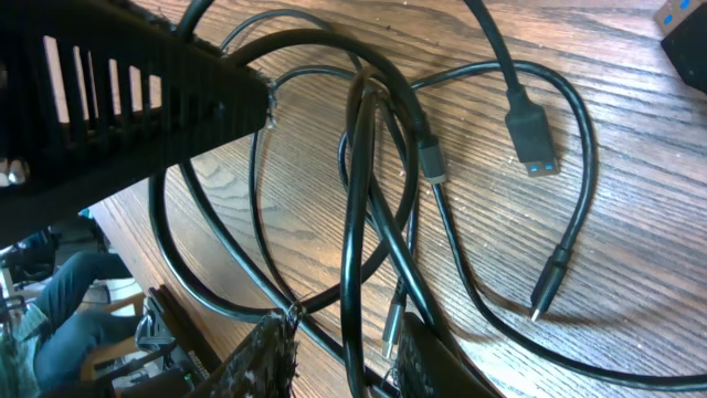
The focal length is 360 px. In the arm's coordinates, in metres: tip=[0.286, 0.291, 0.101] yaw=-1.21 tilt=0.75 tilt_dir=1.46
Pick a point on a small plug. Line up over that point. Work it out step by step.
Small plug: at (548, 283)
Where the gripper would land: (493, 248)
Gap right in the image ~ 0.027 m
Gap up in the image ~ -0.010 m
Image right, in the arm's axes = (cos(yaw), sin(yaw)) = (cos(-1.21), sin(-1.21)) = (0.353, -0.936)
Image up, in the arm's axes = (-sin(yaw), cos(yaw)) = (0.936, 0.353)
Move = gap right * image right + gap up * image up = 0.027 * (0.353, -0.936) + (-0.010) * (0.936, 0.353) = (0.000, -0.029) m
New position = tip + move = (0.286, 0.291) + (0.000, -0.029) = (0.286, 0.262) m
Length of the move = sqrt(0.000**2 + (-0.029)**2) = 0.029 m
Already lined up (within 0.02 m)? 0.029 >= 0.02, so no
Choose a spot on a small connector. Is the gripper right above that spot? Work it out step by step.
Small connector: at (526, 117)
Where the gripper would land: (493, 248)
Gap right in the image ~ 0.018 m
Gap up in the image ~ 0.060 m
Image right, in the arm's axes = (cos(yaw), sin(yaw)) = (cos(-1.21), sin(-1.21)) = (0.353, -0.936)
Image up, in the arm's axes = (-sin(yaw), cos(yaw)) = (0.936, 0.353)
Move = gap right * image right + gap up * image up = 0.018 * (0.353, -0.936) + 0.060 * (0.936, 0.353) = (0.063, 0.004) m
New position = tip + move = (0.286, 0.291) + (0.063, 0.004) = (0.349, 0.295) m
Length of the move = sqrt(0.063**2 + 0.004**2) = 0.063 m
Lined up (within 0.02 m)? 0.063 >= 0.02, so no
